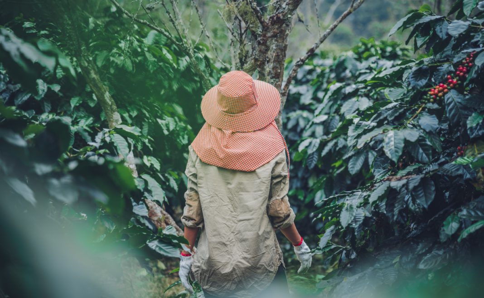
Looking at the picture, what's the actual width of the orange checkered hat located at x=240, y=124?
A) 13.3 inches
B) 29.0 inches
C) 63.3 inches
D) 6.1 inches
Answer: A
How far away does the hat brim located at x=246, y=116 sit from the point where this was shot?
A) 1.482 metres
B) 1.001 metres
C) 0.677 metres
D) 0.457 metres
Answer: A
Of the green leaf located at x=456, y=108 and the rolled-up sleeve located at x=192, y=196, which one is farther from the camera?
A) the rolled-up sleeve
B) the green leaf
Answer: A
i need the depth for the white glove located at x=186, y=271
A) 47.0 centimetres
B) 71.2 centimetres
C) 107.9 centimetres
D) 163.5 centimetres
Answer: D
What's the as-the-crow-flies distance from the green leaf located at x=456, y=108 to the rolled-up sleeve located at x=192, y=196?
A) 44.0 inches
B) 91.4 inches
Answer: A
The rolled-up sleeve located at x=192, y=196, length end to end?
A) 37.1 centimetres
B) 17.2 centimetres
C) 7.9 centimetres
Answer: A
